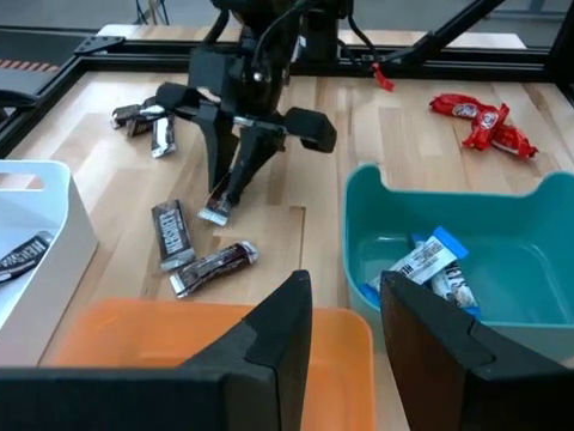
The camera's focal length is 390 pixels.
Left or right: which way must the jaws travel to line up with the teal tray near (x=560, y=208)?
right
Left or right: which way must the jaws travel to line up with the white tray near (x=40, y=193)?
left
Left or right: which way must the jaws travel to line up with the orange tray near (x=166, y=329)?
left
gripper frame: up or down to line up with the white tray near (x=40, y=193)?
down
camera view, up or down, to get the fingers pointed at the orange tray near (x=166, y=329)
down
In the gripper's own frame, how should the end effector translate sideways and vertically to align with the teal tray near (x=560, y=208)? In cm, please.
right by 20.0 centimeters / down by 4.8 centimeters
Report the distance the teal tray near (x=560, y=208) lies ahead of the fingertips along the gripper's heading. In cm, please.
21.5 centimeters
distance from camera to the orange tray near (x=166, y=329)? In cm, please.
26.8 centimeters
